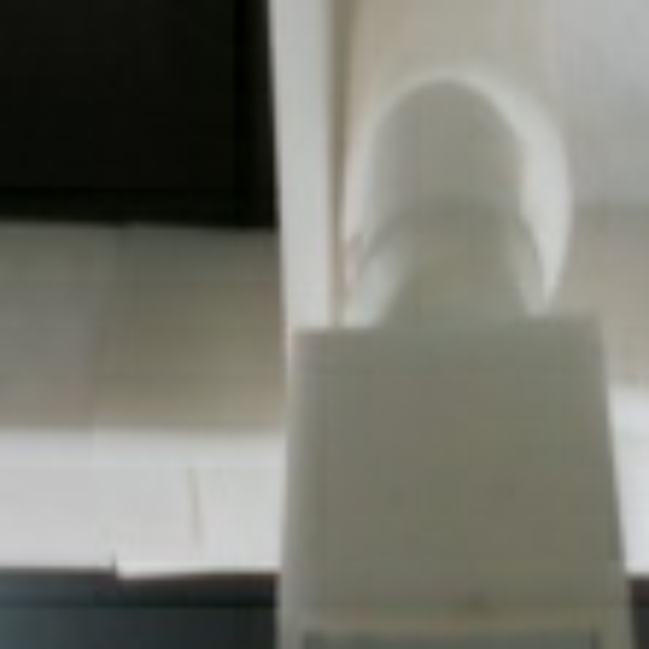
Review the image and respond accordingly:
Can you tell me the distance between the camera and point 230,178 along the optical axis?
168 millimetres

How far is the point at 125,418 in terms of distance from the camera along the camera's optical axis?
0.15 meters

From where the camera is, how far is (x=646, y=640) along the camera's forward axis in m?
0.21

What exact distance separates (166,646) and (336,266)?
104 mm

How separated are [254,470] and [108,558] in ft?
0.10

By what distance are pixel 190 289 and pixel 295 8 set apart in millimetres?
47

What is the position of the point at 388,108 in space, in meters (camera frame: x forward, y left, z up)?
(0.106, -0.007, 0.014)

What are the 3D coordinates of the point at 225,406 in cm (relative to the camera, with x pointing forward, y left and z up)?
(15.5, 1.7, -0.8)

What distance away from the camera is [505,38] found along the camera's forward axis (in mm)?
106

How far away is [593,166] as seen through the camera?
159 mm

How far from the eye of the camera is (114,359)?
0.524 feet

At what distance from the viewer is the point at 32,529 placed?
0.530ft

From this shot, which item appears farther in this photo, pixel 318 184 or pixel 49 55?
pixel 49 55

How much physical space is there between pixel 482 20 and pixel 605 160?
0.06 metres

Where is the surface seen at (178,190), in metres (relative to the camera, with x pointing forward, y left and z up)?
(0.170, 0.026, 0.014)

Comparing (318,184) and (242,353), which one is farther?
(242,353)

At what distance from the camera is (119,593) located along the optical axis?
0.22 meters

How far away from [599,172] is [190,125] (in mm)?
72

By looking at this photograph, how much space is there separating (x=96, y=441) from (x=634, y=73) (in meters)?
0.10

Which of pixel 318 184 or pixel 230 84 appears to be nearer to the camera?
pixel 318 184

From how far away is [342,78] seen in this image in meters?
0.14
